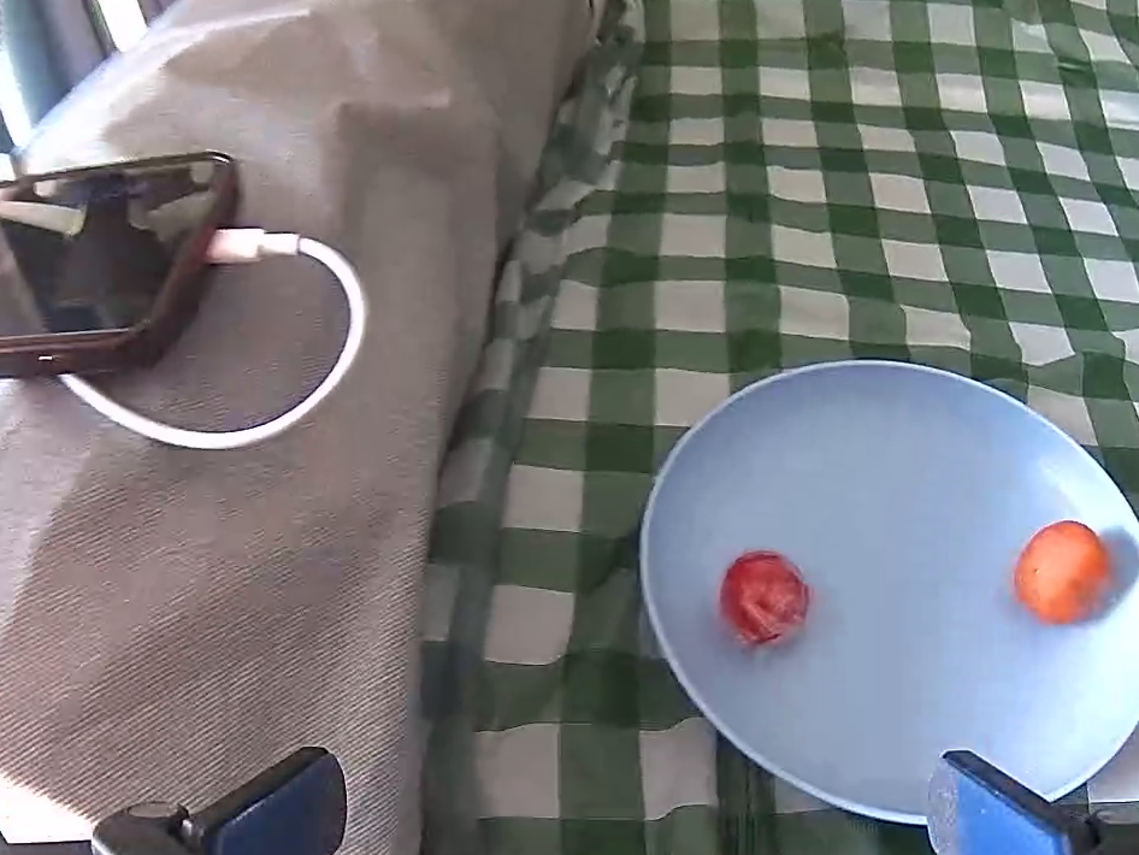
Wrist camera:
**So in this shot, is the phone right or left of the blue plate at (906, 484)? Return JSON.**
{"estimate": "left"}

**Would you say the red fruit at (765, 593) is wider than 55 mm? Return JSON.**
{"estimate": false}

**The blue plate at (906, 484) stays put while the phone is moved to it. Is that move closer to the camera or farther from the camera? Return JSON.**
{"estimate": "farther"}

